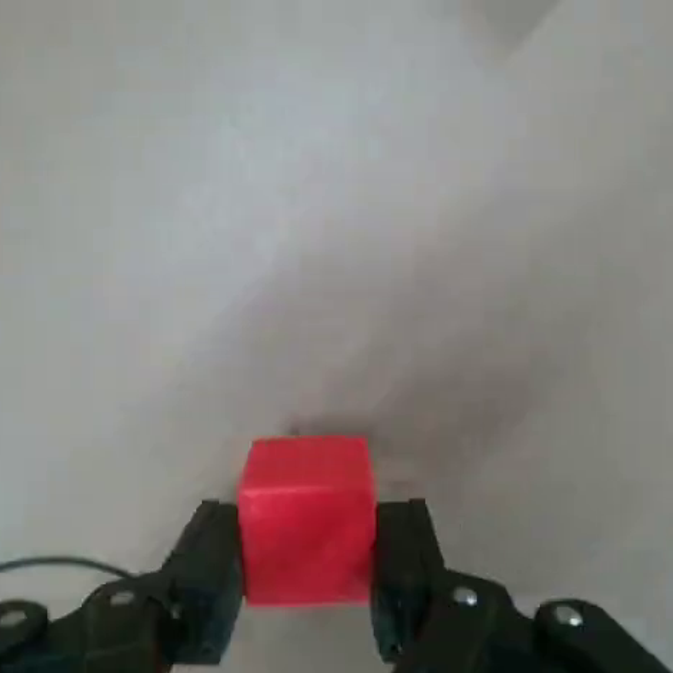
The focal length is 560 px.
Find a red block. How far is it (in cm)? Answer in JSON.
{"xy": [308, 501], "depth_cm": 12.7}
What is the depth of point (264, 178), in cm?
18.9
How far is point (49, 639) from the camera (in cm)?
9.0
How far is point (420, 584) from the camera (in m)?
0.106
